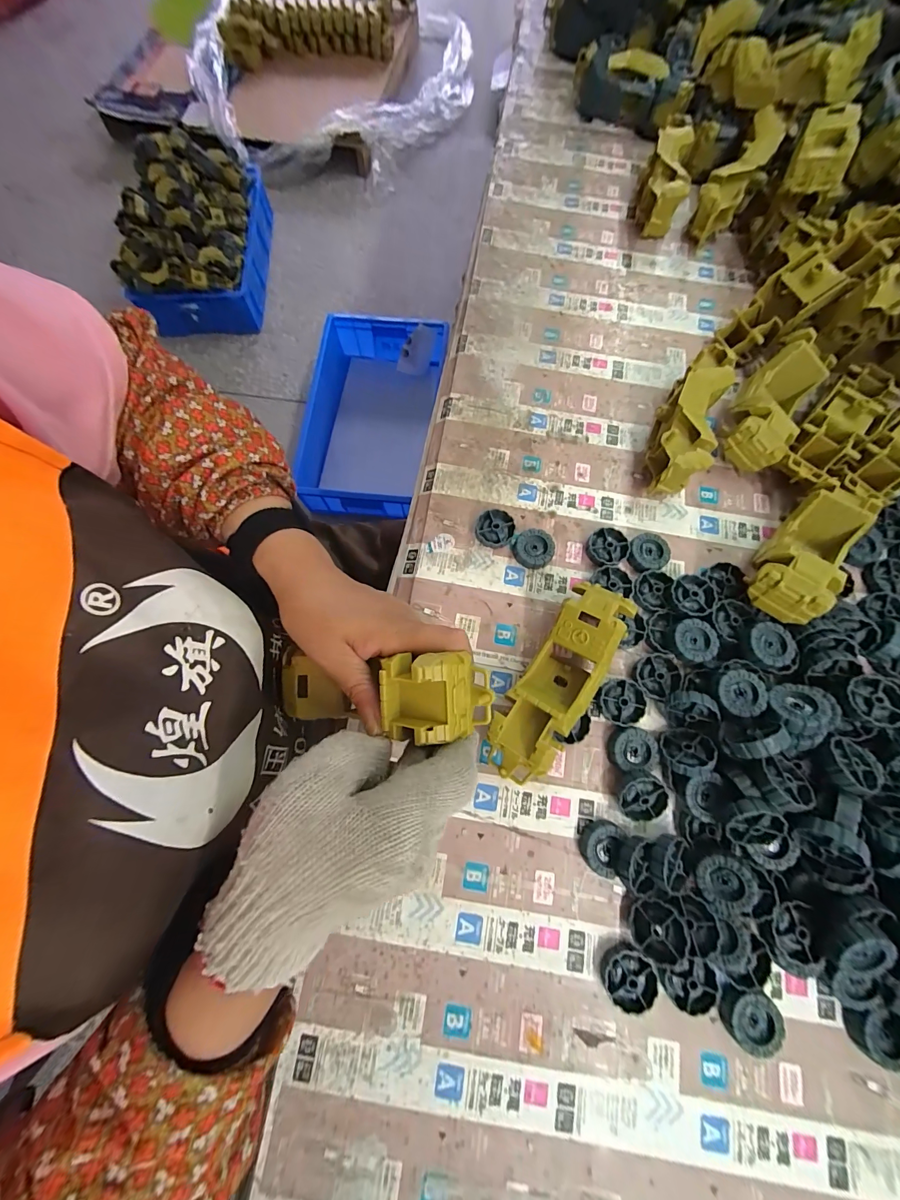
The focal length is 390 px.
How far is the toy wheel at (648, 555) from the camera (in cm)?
38.2
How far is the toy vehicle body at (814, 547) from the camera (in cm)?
35.4
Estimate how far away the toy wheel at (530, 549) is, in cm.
38.4
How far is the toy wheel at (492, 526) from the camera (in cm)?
38.8
